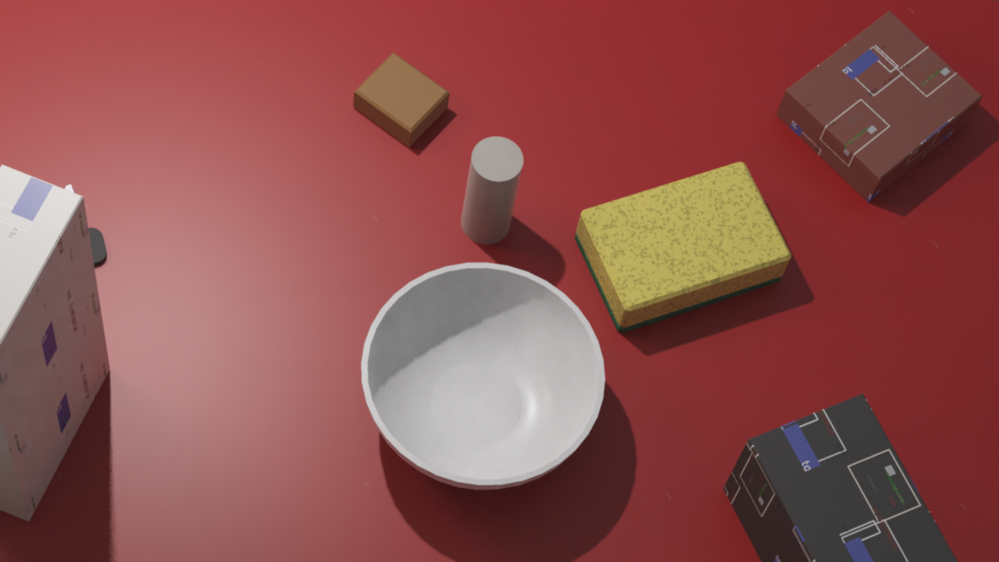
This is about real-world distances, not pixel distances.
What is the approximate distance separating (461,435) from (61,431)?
201 millimetres

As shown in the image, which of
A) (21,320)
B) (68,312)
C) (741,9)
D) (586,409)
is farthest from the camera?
(741,9)

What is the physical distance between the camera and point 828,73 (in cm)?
120.3

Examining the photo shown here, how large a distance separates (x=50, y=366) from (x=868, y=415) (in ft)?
1.300

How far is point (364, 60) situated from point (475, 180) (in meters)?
0.137

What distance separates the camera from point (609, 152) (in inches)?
47.14

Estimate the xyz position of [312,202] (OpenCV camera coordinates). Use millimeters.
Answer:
(-101, -42, 1165)

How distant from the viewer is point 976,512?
1120 millimetres

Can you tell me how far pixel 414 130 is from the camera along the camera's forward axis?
46.18 inches

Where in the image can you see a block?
(401, 99)

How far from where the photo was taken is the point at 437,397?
1.116m

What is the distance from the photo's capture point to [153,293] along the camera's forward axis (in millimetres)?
1132

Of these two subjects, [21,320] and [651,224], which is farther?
[651,224]

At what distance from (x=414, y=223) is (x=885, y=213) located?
0.262 meters

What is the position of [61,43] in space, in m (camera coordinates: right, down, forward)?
(-0.242, -0.131, 1.195)

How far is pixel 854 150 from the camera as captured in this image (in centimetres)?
118.1

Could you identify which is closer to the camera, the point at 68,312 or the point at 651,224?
the point at 68,312

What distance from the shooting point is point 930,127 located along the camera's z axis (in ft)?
3.913

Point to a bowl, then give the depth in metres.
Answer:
(482, 375), 1.124 metres
